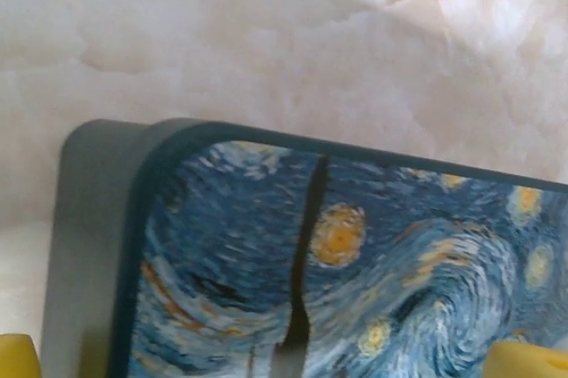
The sideways and vertical offset from the gripper's axis to the Starry-Night tin @ 270,299 is 0.2 cm right and 2.2 cm up.
The z-distance from the camera to the Starry-Night tin @ 270,299 is 7.8 cm.
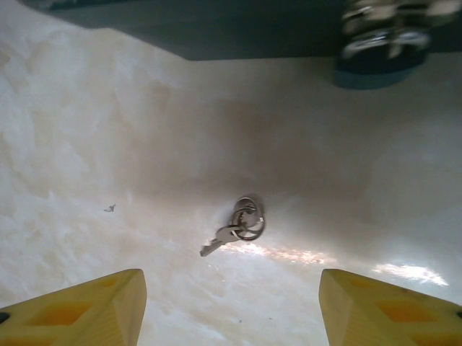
The z-distance from the camera to the key @ 225,236 is 14.0 cm.
